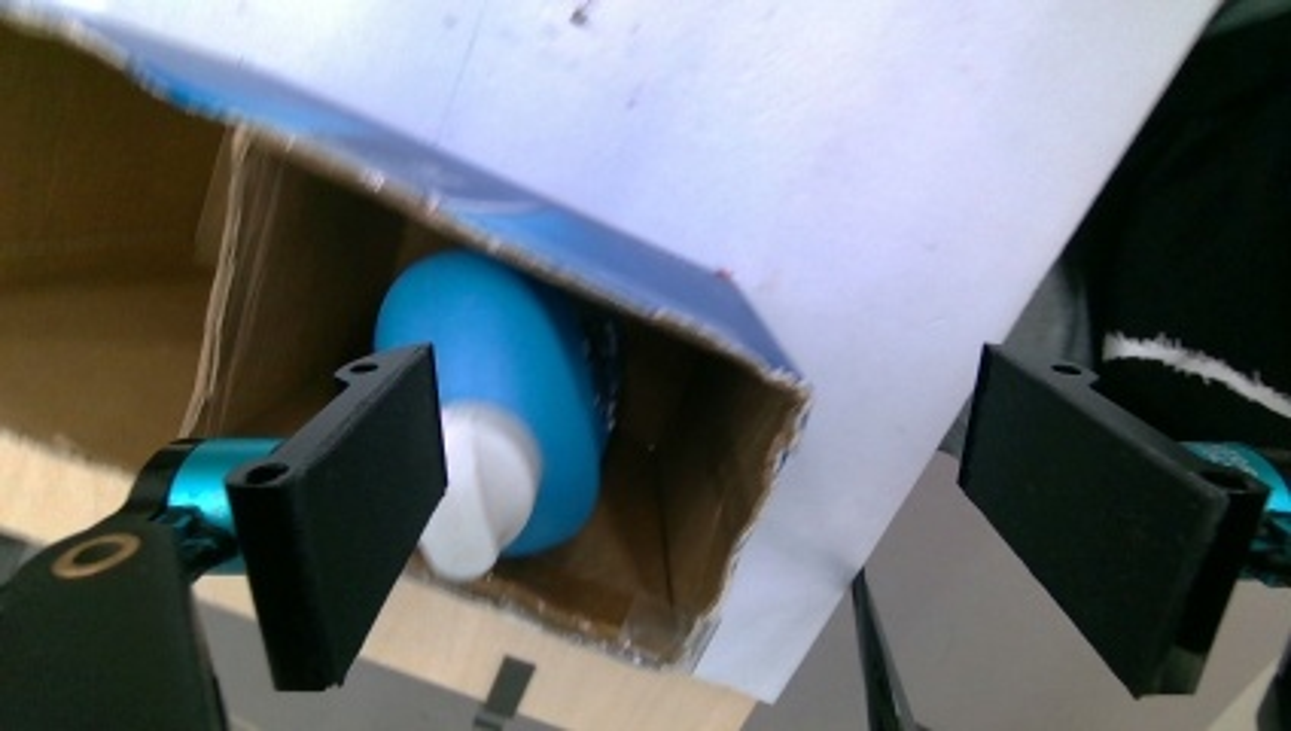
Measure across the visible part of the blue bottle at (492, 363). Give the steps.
True size: about 8.2 cm
Edges: (469, 255), (533, 553)
Apparent size = sqrt((533 - 469)^2 + (553 - 255)^2) = 305 px
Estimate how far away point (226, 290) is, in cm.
16.2
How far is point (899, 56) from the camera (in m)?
0.30
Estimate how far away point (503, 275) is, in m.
0.18
